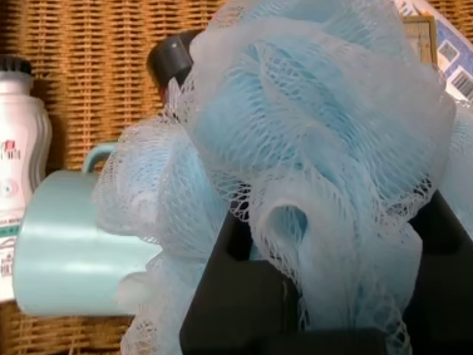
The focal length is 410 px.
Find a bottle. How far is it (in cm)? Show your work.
Position in the image: (10, 124)
Edges: (8, 300), (10, 57)
Span in the image = √((10 − 8)² + (300 − 57)²) = 243 px
Actual span ≈ 14.7 cm
Depth = focal length × actual span ÷ span in the image = 410 × 14.7 ÷ 243 = 24.8 cm
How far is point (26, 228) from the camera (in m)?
0.19
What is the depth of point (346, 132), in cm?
8.0
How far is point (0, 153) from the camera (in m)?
0.24
